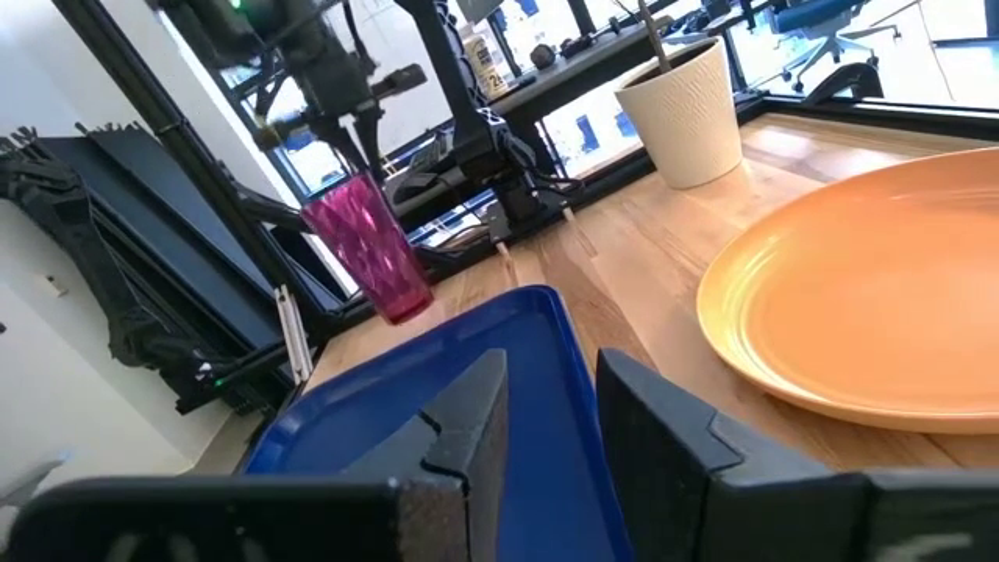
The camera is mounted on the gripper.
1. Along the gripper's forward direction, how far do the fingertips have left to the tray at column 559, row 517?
About 0.135 m along the axis.
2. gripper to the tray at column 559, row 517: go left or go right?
It's right for the tray at column 559, row 517.
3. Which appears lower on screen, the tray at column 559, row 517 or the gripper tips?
The tray at column 559, row 517 is lower in the picture.
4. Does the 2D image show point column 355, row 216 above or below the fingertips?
In the 2D image, point column 355, row 216 is above the fingertips.
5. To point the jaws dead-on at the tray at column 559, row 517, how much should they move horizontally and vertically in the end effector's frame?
It's 0.022 m to the right and 0.180 m down.
